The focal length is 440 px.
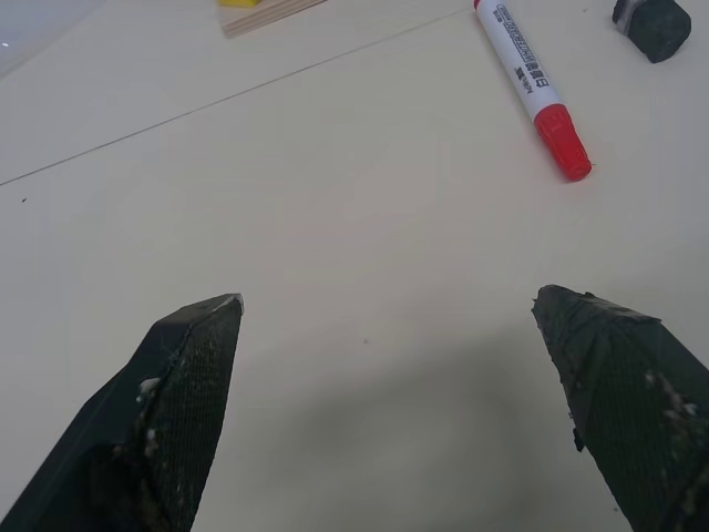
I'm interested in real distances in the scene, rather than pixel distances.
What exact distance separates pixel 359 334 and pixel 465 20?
19.2cm

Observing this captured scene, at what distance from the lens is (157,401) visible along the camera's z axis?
0.061 metres

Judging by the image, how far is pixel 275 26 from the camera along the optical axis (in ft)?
0.941

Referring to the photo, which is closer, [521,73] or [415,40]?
[521,73]

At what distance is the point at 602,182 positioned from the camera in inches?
6.67

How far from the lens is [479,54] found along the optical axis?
22.2 cm

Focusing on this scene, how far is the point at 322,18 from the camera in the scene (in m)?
0.277

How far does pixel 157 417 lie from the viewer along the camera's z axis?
61mm

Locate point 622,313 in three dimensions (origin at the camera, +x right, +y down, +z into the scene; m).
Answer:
(0.046, 0.008, 0.076)

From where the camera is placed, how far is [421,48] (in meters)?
0.236

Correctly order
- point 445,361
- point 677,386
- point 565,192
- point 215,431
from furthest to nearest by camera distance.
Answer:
point 565,192 > point 445,361 > point 215,431 > point 677,386

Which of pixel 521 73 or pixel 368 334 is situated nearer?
pixel 368 334

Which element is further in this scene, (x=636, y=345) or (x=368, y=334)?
(x=368, y=334)

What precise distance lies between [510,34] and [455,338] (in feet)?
0.517

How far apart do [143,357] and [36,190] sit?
10.25 inches

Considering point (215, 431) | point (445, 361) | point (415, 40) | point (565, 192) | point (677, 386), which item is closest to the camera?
point (677, 386)

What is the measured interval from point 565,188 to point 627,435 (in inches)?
4.84

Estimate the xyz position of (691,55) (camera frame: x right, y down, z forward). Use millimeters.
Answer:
(145, -92, 189)

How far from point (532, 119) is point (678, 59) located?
7.2 cm

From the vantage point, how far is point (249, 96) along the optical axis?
0.253 m

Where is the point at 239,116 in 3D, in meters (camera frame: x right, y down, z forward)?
(-0.065, -0.085, 0.247)

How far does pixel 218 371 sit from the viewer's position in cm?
8.6

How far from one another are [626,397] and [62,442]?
8.3cm
